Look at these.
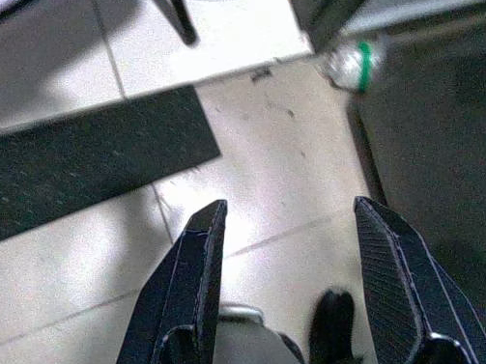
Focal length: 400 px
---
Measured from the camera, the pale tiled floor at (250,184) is 27 inches away.
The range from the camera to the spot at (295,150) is 28 inches.
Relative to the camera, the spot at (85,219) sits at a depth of 25 inches.
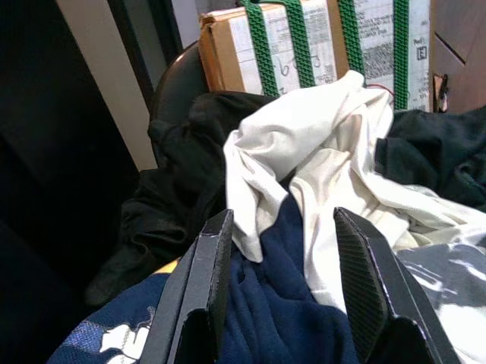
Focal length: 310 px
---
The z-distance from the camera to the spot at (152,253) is 9 inches.
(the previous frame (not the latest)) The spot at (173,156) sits 26 inches from the camera.
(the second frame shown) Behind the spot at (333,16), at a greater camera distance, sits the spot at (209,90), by 2 inches.
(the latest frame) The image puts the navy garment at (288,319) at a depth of 8 inches.
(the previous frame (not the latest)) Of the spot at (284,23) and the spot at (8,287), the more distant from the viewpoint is the spot at (284,23).
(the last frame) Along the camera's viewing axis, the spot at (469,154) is 9 inches out.
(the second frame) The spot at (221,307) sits 3 inches from the camera.
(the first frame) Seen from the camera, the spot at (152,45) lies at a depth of 26 inches.
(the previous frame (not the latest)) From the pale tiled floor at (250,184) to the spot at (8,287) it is 16 inches.
